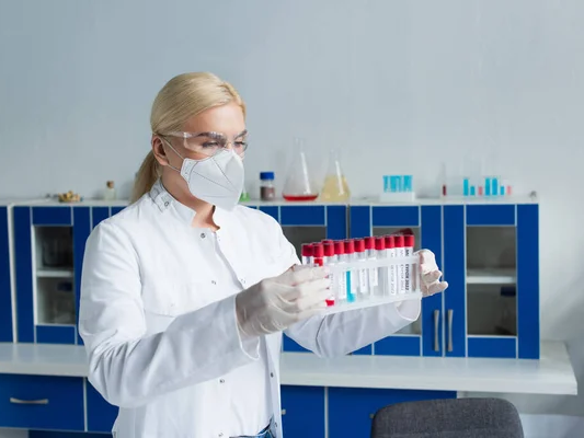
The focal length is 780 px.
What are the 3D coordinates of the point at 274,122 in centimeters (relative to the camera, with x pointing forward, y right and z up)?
(318, -7, 40)

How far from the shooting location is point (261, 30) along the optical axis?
3174mm

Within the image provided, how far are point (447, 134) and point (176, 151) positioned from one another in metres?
1.67

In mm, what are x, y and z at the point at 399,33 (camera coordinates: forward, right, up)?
(3070, 423, 732)

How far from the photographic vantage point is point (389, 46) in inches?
121

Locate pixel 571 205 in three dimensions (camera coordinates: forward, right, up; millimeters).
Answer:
(3005, 1074, 53)

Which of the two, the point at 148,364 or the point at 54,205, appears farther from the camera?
the point at 54,205

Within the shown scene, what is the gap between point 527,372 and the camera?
2657 millimetres

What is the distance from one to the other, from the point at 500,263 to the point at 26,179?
2052mm

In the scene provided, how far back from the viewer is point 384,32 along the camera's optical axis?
3081 mm

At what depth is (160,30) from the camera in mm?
3253

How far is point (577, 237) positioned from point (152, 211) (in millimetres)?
1948

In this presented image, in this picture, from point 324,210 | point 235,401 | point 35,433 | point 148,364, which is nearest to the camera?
point 148,364

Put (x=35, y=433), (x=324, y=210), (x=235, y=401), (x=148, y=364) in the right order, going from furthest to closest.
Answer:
(x=35, y=433) → (x=324, y=210) → (x=235, y=401) → (x=148, y=364)

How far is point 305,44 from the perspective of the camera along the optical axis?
3.15 m

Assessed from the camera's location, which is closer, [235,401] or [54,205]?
[235,401]

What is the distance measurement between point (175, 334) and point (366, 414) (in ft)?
5.21

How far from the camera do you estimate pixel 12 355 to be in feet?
9.74

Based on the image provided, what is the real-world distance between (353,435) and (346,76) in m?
1.38

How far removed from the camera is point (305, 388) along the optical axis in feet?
9.06

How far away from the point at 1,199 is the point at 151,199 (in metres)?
2.00

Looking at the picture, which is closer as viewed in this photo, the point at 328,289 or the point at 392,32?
the point at 328,289

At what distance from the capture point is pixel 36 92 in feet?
11.1
